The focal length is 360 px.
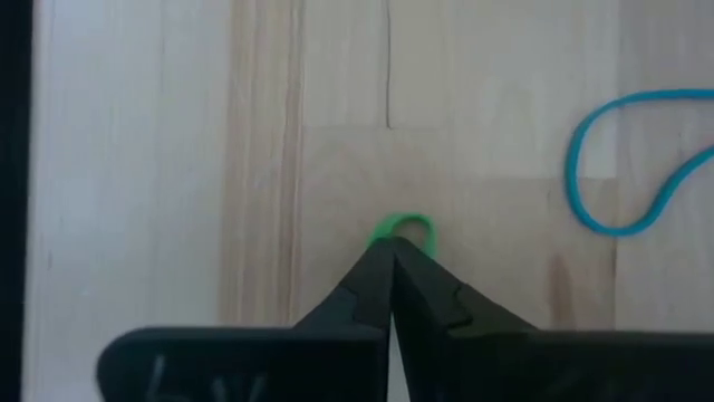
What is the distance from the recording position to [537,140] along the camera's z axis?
0.10 metres

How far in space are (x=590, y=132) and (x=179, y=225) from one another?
12.1 cm

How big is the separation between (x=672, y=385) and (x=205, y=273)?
0.341 ft

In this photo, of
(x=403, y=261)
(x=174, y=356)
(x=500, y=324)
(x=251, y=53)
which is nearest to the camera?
(x=174, y=356)

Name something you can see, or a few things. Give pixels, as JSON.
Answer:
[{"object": "small green band", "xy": [404, 227]}]

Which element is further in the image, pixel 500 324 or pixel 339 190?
pixel 339 190

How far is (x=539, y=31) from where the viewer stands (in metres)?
0.10

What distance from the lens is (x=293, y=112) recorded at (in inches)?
4.22

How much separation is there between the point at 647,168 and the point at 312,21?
0.10 m

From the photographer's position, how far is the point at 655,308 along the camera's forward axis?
0.327 feet

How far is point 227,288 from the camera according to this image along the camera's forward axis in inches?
4.20

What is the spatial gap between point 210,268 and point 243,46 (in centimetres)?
6.7

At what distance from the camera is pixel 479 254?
0.10 metres

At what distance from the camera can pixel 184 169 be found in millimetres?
109

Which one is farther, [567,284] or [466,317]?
[567,284]

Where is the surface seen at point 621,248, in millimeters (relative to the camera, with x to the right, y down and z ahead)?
(73, 13, 100)

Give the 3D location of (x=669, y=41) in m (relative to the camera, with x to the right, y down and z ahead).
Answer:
(0.086, -0.044, 0.100)

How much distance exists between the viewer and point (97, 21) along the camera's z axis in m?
0.11
